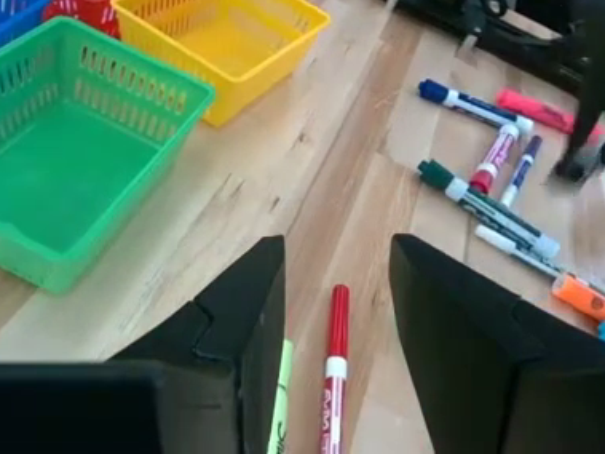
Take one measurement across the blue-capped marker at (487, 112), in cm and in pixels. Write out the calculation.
True span ≈ 11.9 cm
Edges: (418, 85), (530, 129)
Span in pixels = √((530 − 418)² + (129 − 85)²) = 120 px
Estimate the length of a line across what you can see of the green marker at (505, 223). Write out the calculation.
True span ≈ 12.1 cm
Edges: (419, 165), (553, 255)
Span in pixels = √((553 − 419)² + (255 − 165)²) = 161 px
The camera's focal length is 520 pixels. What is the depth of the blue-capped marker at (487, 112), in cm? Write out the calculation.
Distance = focal length × true span ÷ span in pixels = 520 × 11.9 ÷ 120 = 51.6 cm
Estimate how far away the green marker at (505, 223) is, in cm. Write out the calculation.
Distance = focal length × true span ÷ span in pixels = 520 × 12.1 ÷ 161 = 39.1 cm
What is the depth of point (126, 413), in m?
0.036
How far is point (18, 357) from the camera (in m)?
0.236
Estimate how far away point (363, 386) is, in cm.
28.0
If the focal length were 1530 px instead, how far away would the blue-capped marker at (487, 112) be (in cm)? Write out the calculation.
Distance = focal length × true span ÷ span in pixels = 1530 × 11.9 ÷ 120 = 151.7 cm
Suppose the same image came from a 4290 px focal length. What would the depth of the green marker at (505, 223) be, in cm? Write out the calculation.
Distance = focal length × true span ÷ span in pixels = 4290 × 12.1 ÷ 161 = 322.4 cm
